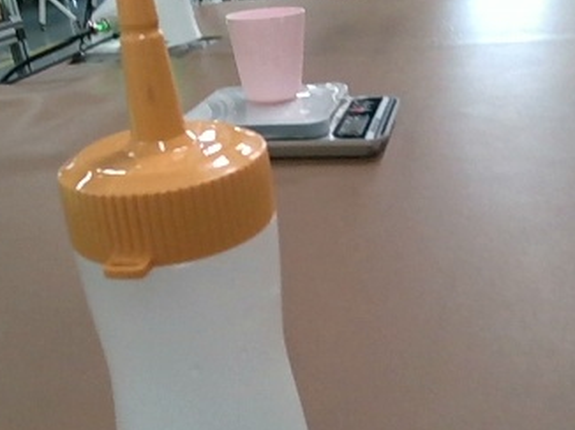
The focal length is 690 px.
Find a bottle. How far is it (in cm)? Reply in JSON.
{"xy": [168, 198], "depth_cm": 15.1}
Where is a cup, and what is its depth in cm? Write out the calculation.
Position in the image: (267, 37)
Edge pixels: (265, 9), (265, 103)
Apparent size = 103 - 9 = 94 px
True size: about 8.8 cm
Depth = focal length * true size / apparent size = 690 * 8.8 / 94 = 64.6 cm
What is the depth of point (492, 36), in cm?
106.8
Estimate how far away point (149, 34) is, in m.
0.163
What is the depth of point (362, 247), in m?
0.454
